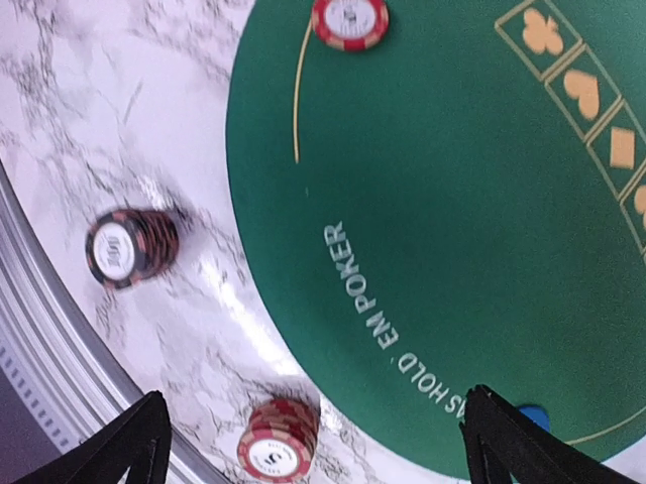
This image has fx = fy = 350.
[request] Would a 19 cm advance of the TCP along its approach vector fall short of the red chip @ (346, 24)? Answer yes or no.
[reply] No.
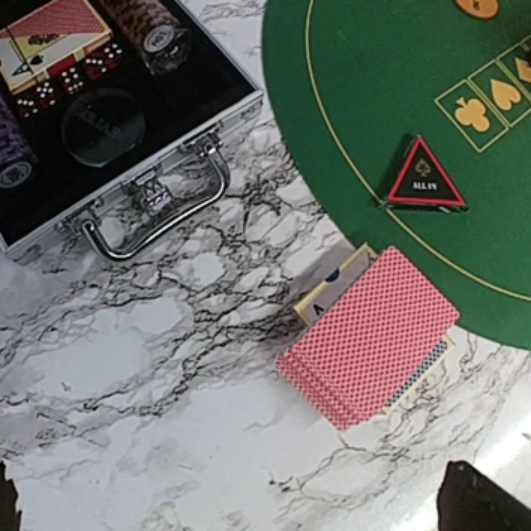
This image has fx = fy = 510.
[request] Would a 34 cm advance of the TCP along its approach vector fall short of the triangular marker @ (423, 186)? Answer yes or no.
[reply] No.
